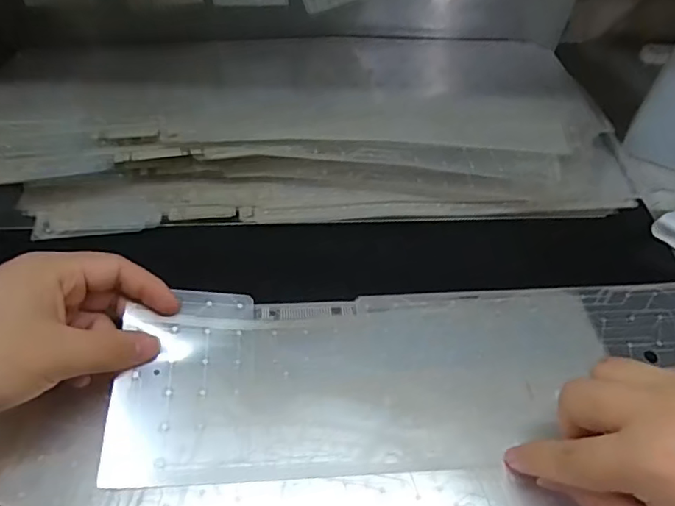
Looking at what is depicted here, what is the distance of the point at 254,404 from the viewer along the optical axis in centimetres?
30.4

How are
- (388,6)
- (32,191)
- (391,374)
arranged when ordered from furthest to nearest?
(388,6)
(32,191)
(391,374)

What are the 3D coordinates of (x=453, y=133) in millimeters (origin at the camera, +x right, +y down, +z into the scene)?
(78, -81, 366)

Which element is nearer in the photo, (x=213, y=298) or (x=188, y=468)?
(x=188, y=468)

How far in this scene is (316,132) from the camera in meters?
0.373

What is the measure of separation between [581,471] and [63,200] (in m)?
0.365

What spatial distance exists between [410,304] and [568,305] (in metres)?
0.104

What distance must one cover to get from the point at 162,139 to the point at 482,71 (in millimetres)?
240

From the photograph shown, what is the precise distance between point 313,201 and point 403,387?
149 mm

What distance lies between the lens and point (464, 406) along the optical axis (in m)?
0.306

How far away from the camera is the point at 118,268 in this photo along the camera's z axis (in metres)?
0.305

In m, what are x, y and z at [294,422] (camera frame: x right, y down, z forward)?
(-0.024, 0.094, 0.298)

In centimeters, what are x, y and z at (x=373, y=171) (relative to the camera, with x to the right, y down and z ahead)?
(2.6, -5.8, 38.5)

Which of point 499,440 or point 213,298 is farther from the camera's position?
point 213,298

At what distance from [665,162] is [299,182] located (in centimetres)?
30.1

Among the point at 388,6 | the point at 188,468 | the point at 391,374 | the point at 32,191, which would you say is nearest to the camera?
the point at 188,468

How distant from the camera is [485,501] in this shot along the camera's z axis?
27.4cm

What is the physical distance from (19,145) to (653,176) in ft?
1.576

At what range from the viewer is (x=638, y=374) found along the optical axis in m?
0.249

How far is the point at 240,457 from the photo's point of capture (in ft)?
0.930

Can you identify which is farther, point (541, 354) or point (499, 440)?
point (541, 354)

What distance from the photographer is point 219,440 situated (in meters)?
0.289

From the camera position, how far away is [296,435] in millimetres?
292
